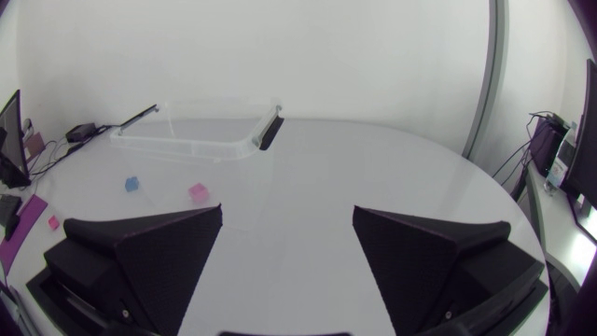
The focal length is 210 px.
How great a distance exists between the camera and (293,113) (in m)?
0.741

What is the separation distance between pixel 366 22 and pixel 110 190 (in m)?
0.894

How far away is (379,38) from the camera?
56.9 centimetres

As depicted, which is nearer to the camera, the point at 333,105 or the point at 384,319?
the point at 384,319

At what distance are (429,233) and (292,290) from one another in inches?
10.15

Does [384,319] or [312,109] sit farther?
[312,109]

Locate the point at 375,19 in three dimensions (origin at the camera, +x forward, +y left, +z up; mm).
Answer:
(533, -272, 441)

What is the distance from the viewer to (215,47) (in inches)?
24.53

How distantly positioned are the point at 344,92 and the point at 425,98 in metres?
0.324

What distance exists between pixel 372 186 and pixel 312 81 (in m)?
0.411

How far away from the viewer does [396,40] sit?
0.562 m

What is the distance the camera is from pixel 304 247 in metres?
0.309

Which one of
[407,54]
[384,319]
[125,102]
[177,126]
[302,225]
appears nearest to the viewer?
[384,319]

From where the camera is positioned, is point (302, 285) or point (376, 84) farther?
point (376, 84)

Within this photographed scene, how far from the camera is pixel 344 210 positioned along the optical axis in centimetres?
37.5

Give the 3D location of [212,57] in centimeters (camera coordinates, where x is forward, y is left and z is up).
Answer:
(64.3, 26.9, 34.6)

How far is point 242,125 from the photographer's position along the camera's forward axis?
40.4cm

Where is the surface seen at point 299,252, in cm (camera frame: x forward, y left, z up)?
(30.2, -1.5, -14.6)

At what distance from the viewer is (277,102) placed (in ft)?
1.206

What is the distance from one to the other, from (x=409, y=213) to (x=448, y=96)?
0.589m

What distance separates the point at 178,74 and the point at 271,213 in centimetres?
64.2

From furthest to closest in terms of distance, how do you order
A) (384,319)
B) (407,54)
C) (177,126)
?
1. (407,54)
2. (177,126)
3. (384,319)

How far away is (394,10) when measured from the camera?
0.506 meters
